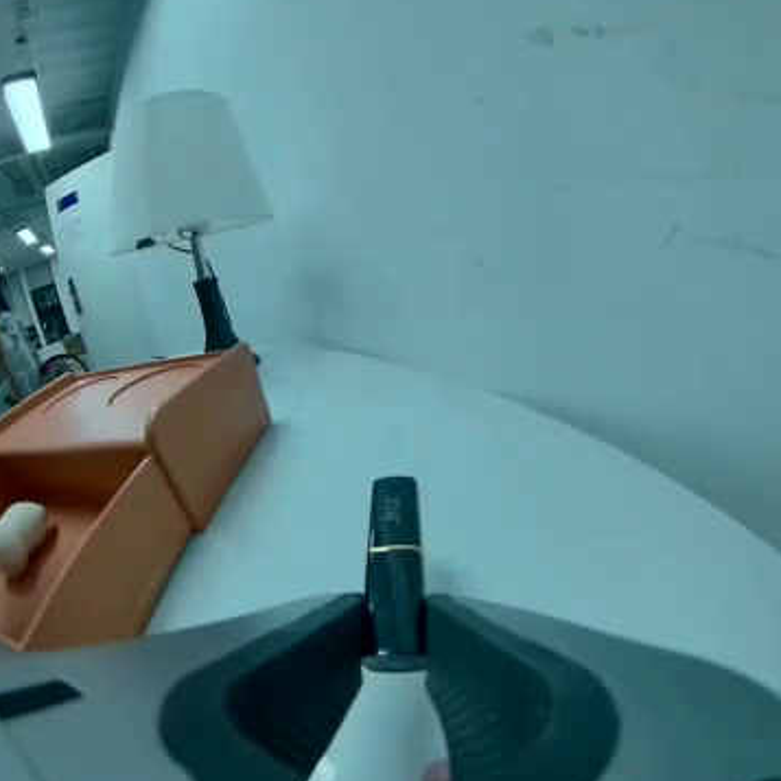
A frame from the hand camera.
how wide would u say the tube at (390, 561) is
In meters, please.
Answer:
0.02
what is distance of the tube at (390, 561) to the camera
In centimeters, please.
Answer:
12
